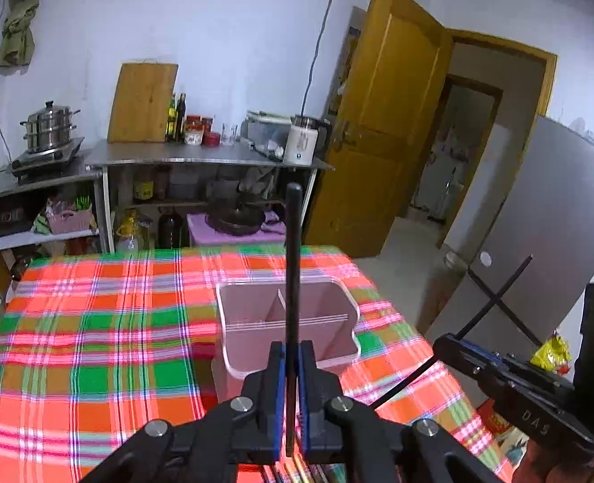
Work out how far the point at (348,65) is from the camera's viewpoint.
1.40 metres
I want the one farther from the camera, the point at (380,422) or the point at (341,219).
the point at (341,219)
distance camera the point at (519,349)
0.77 metres
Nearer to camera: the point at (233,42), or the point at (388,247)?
the point at (233,42)
